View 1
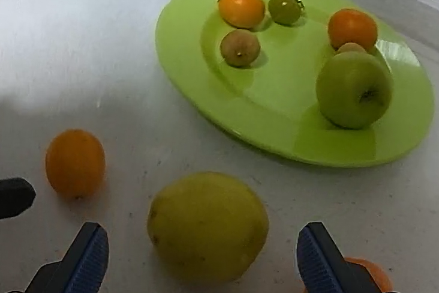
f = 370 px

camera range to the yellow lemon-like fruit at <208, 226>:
14 cm.
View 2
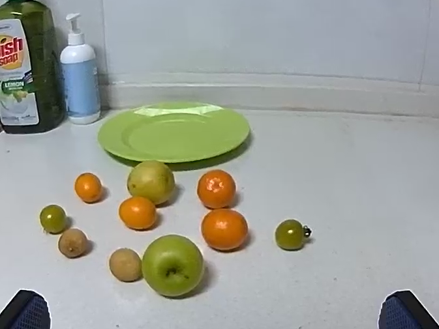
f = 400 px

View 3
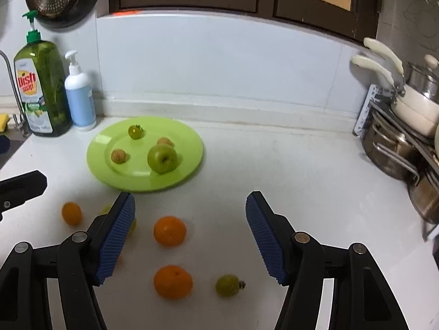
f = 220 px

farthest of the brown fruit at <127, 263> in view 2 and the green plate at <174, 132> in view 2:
The green plate.
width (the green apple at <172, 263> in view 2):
5 cm.
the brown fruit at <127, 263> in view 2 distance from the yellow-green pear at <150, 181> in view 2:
11 cm.
